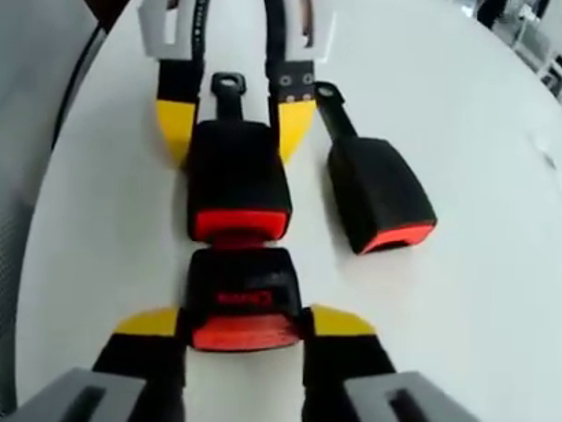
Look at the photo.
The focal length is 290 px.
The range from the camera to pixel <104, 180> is 6.0 inches.
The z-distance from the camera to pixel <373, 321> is 5.7 inches.
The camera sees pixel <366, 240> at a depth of 5.9 inches.
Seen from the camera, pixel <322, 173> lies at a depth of 7.5 inches.
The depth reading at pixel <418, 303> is 6.1 inches.
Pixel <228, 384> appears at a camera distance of 4.6 inches.
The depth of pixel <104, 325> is 4.5 inches.
